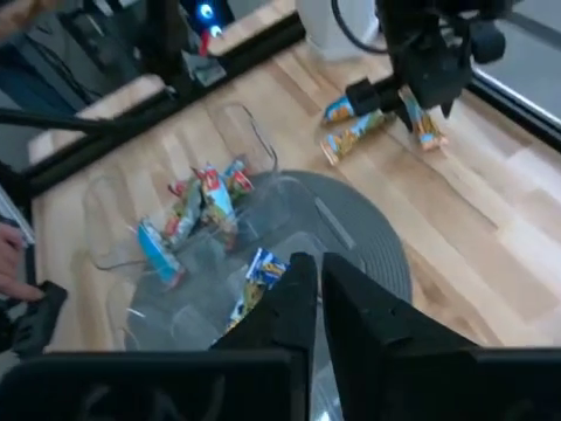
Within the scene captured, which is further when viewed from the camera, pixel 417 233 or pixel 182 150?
pixel 182 150

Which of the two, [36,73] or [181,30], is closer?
[181,30]

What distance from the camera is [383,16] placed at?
1.321ft

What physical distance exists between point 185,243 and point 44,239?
0.292 m

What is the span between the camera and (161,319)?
19.81 inches

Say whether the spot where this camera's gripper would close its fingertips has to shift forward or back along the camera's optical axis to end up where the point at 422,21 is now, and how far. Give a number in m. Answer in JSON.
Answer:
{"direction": "forward", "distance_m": 0.280}

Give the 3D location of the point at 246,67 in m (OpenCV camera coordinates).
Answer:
(-0.067, -0.279, 0.741)

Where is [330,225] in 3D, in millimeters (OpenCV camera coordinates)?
(66, 19, 505)

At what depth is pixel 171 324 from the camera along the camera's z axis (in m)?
0.494

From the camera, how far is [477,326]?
1.274ft

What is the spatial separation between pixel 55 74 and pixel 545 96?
1.981m

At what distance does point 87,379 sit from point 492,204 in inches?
19.67

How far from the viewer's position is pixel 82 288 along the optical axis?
57.7cm

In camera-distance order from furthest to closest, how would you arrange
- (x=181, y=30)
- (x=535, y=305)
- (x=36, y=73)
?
(x=36, y=73)
(x=181, y=30)
(x=535, y=305)

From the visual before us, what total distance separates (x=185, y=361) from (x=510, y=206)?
49.6 cm

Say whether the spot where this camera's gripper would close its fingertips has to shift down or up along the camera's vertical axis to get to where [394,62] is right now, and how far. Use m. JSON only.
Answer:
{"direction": "up", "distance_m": 0.189}

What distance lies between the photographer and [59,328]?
55.0 cm

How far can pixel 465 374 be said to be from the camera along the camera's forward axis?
3.9 cm

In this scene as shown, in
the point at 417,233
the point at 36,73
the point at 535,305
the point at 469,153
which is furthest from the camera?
the point at 36,73

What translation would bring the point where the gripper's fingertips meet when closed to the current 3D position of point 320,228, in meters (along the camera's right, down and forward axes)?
(0.041, 0.006, 0.397)

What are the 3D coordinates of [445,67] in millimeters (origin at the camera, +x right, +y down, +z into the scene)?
(173, -150, 392)

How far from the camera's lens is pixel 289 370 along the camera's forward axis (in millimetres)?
35

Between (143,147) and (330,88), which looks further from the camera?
(143,147)

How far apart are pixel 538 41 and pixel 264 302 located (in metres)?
2.106

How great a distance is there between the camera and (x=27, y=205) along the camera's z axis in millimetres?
723

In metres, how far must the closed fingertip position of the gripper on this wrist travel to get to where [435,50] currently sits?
0.376

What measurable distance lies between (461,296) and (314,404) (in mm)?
193
